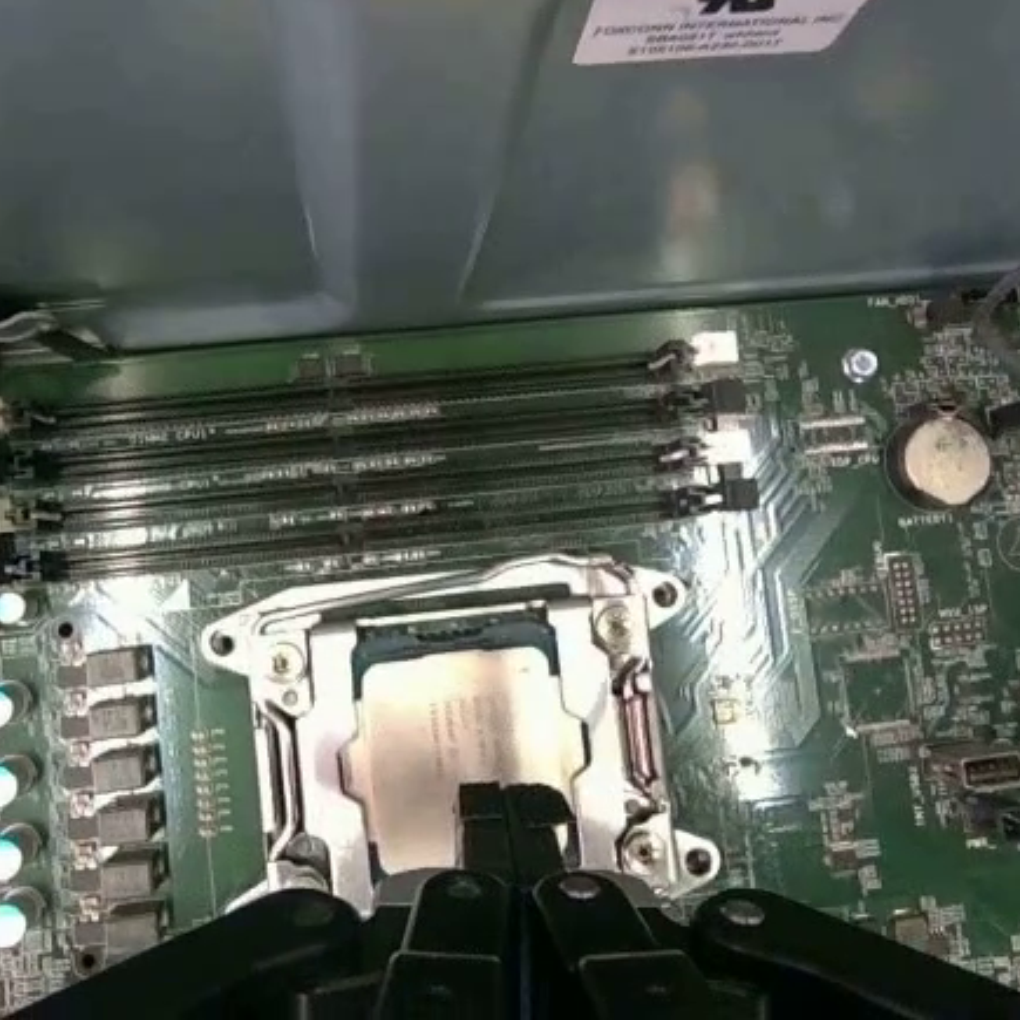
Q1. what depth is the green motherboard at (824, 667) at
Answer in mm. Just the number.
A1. 202

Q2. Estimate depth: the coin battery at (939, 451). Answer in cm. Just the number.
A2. 20.3

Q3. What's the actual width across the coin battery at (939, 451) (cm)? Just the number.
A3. 2.3

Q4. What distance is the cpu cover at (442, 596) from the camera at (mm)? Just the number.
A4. 195

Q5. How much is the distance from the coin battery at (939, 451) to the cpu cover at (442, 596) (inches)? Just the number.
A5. 4.5

